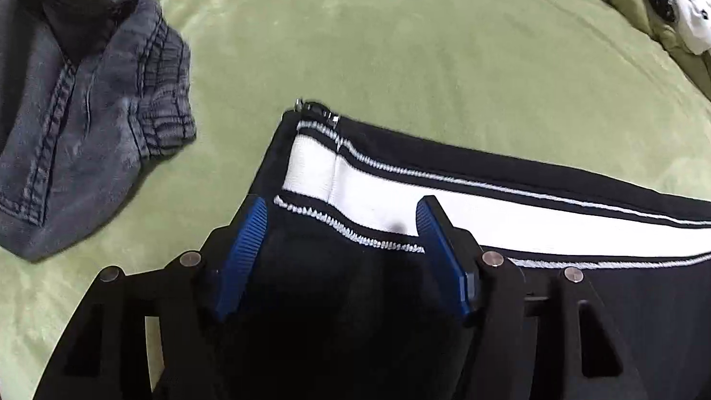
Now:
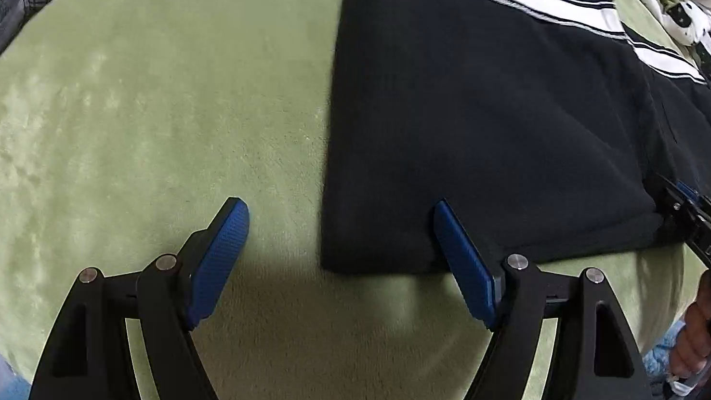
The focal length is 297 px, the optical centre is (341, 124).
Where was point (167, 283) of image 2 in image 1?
on the gripper
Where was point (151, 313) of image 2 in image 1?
on the gripper
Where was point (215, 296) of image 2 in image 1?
on the gripper
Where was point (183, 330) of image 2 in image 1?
on the gripper
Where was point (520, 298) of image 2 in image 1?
on the gripper
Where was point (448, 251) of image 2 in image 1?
on the gripper
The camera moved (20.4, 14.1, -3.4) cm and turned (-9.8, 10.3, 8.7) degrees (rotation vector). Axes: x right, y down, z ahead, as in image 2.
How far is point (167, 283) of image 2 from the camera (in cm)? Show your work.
Same point in image 1: it moves with the camera, so can't triangulate
Depth: about 6.0 cm
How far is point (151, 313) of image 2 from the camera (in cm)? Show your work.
Same point in image 1: it moves with the camera, so can't triangulate
Depth: about 4.8 cm
